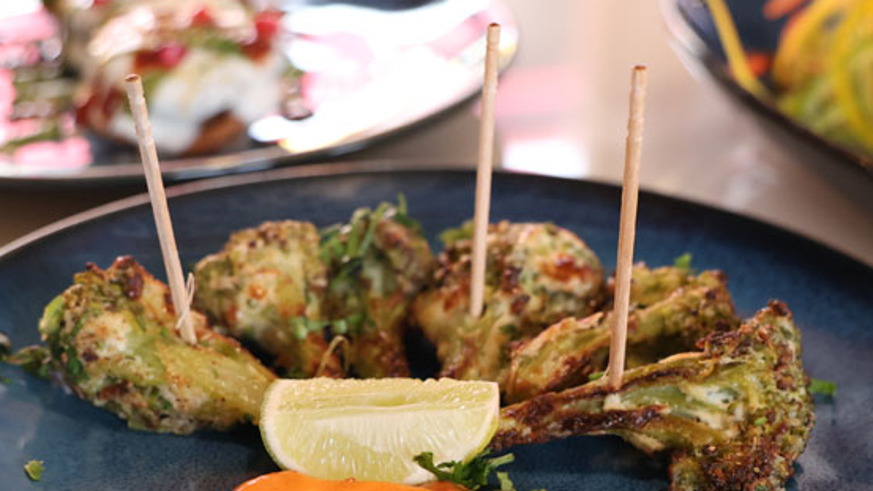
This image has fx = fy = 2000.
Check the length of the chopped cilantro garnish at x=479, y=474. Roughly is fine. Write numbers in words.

three centimetres

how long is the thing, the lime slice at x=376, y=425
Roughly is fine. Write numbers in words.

five centimetres

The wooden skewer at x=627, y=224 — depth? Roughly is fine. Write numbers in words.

forty-three centimetres

